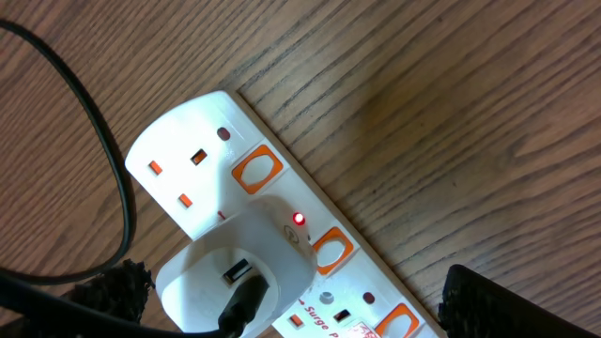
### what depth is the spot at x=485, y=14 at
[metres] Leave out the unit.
0.142

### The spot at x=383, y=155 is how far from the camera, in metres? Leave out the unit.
0.162

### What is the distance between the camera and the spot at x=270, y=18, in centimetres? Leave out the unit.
15.4

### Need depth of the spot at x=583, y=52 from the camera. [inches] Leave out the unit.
5.5

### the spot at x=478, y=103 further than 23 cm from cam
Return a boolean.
False

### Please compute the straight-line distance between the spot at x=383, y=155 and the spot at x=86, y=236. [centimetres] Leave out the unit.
19.5

